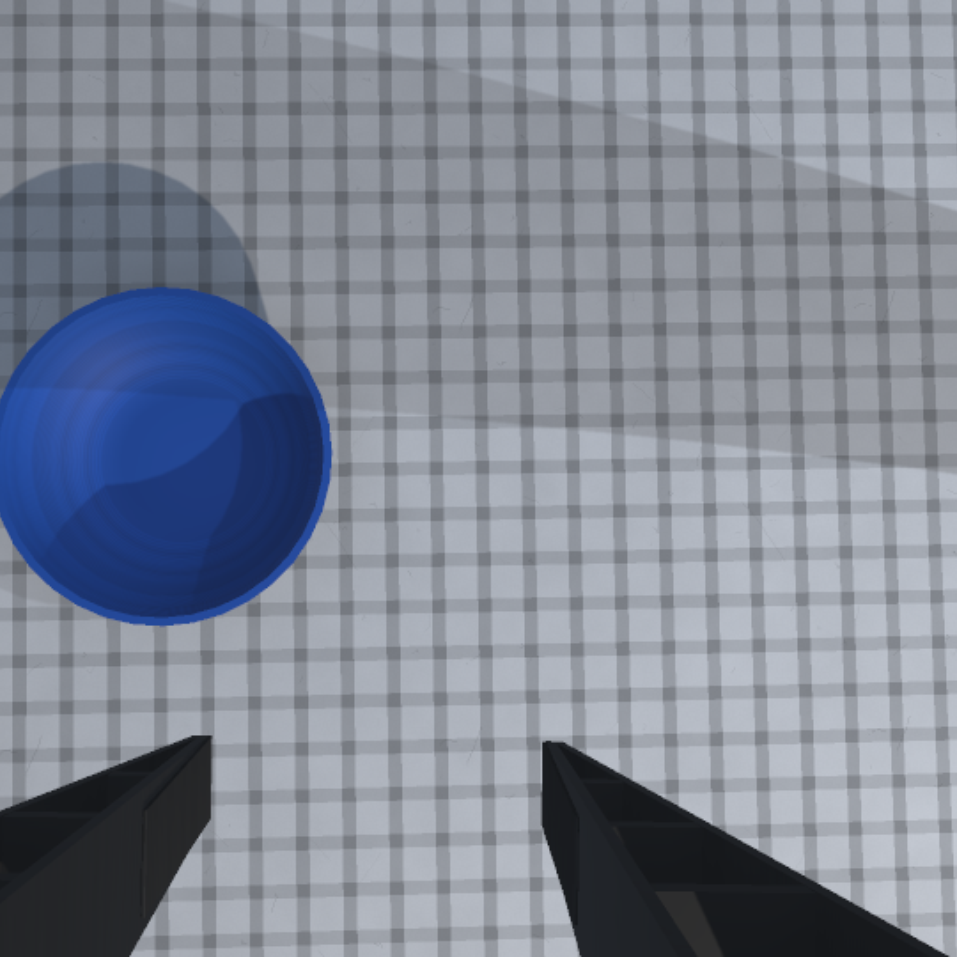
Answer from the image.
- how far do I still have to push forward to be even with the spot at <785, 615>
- 17.2 centimetres
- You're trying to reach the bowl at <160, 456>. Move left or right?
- left
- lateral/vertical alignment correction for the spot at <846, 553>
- right by 17.7 centimetres / up by 2.9 centimetres
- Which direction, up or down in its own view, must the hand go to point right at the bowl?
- up
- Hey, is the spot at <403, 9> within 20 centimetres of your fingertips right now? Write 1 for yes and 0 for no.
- 0
